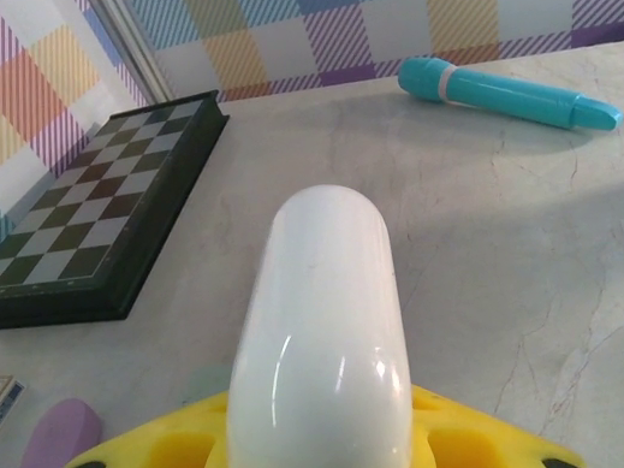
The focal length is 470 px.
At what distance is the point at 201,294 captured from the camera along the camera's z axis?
16.30 inches

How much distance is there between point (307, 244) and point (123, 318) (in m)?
0.391

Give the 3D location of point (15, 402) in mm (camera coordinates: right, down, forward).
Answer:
(-240, 136, 381)

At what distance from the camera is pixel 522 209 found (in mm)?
371

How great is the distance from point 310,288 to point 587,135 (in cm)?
43.8

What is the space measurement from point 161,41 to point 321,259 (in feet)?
2.661

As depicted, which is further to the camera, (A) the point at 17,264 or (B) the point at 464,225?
(A) the point at 17,264

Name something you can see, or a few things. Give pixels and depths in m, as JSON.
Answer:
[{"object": "case", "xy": [319, 341], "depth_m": 0.057}]

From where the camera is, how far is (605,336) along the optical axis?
0.907ft

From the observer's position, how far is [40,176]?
0.629 meters

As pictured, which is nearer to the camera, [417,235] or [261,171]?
[417,235]

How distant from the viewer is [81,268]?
0.425 meters

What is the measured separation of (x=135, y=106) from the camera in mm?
799

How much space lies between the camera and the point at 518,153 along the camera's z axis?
425 mm

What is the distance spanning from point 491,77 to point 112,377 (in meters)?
0.446

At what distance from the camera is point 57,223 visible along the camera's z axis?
0.503 meters

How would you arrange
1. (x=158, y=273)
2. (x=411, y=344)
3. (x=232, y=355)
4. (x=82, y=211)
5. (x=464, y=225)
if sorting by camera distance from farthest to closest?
(x=82, y=211) → (x=158, y=273) → (x=464, y=225) → (x=232, y=355) → (x=411, y=344)

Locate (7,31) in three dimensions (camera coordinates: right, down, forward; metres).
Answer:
(-0.387, -0.257, 0.599)
